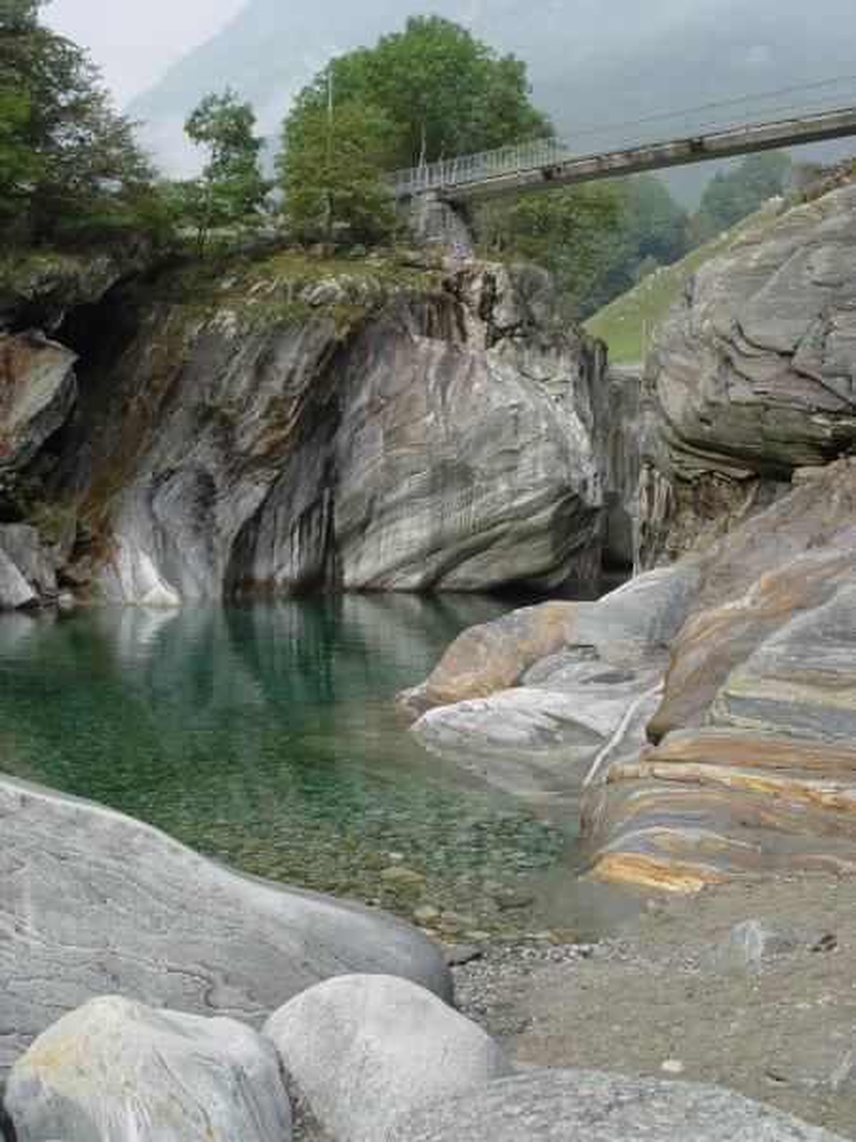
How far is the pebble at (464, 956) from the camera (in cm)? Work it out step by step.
Edge pixels: (447, 960), (483, 949)
Physical size ≈ 30.1 cm
Apparent size = √((483 - 447)² + (960 - 949)²) = 38 px
Focal length ≈ 1220 px
Distance = focal length × physical size / apparent size = 1220 × 30.1 / 38 = 966.4 cm
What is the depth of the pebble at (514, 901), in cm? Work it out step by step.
Edge pixels: (494, 901), (534, 898)
Physical size ≈ 37.2 cm
Apparent size = √((534 - 494)² + (901 - 898)²) = 40 px
Distance = focal length × physical size / apparent size = 1220 × 37.2 / 40 = 1134.6 cm
